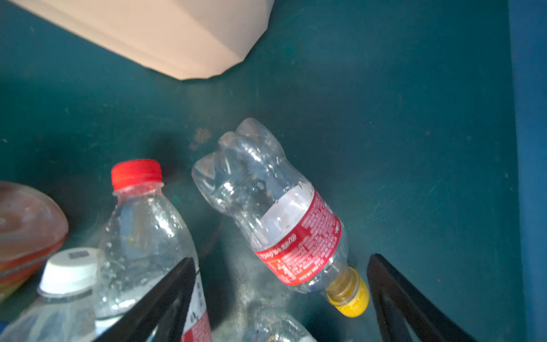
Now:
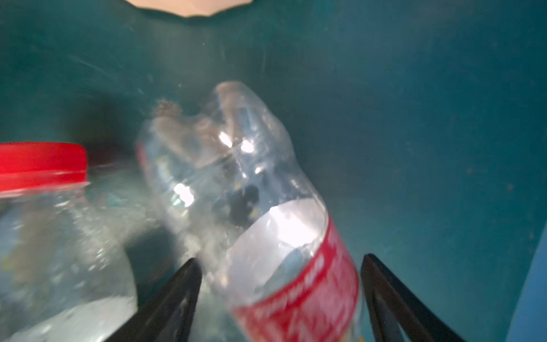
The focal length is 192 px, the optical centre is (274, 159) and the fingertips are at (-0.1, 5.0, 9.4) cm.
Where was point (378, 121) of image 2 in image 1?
[343, 113]
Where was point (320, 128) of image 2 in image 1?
[303, 126]
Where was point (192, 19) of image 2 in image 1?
[211, 78]
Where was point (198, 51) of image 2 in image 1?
[217, 95]
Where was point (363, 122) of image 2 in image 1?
[332, 116]
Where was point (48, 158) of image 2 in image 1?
[141, 167]
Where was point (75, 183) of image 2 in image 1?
[156, 183]
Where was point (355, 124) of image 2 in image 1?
[328, 118]
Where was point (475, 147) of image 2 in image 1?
[426, 114]
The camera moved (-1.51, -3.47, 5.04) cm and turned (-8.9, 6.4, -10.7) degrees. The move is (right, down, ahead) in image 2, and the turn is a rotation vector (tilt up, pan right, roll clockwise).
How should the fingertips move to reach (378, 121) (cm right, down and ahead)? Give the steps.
In image 1: (343, 113)
Lens distortion: small
Corrected for the turn = (343, 113) rotated by (8.9, -6.4, 10.7) degrees = (332, 95)
Parallax in x = 332 - 378 = -46 px
Pixels from centre = 332 - 274 = 58 px
Depth = (focal length * move right - pixels from centre * move ahead) / parallax = (192 * (-1.51) - 58 * 5.04) / (-46) = (-289.92 - 292.32) / (-46) = -582.24 / (-46) = 12.7 cm
Right of the camera ≈ 6.8 cm
Down from the camera ≈ -2.3 cm
Offset = (right, down, depth) - fingertips = (6.8, -2.3, 12.7) - (-0.1, 5.0, 9.4) = (6.9, -7.3, 3.3) cm
Is that point where the fingertips would close? no
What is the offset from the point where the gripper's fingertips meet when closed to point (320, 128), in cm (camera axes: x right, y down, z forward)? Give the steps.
In image 1: (303, 126)
Lens distortion: small
Corrected for the turn = (303, 126) rotated by (8.9, -6.4, 10.7) degrees = (291, 99)
Parallax in x = 291 - 320 = -29 px
Pixels from centre = 291 - 274 = 17 px
Depth = (focal length * move right - pixels from centre * move ahead) / parallax = (192 * (-1.51) - 17 * 5.04) / (-29) = (-289.92 - 85.68) / (-29) = -375.6 / (-29) = 13.0 cm
Right of the camera = (x - centre x) * depth / focal length = (320 - 274) * 13.0 / 192 = 3.1 cm
Down from the camera = (y - centre y) * depth / focal length = (128 - 159) * 13.0 / 192 = -2.1 cm
Offset = (right, down, depth) - fingertips = (3.1, -2.1, 13.0) - (-0.1, 5.0, 9.4) = (3.2, -7.1, 3.6) cm
Is that point where the fingertips would close? no
